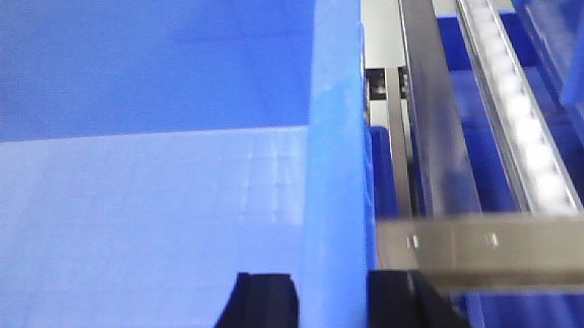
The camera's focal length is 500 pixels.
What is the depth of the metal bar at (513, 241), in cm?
37.2
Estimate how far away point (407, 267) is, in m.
0.355
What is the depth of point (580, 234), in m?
0.364
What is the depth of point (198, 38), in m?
0.286
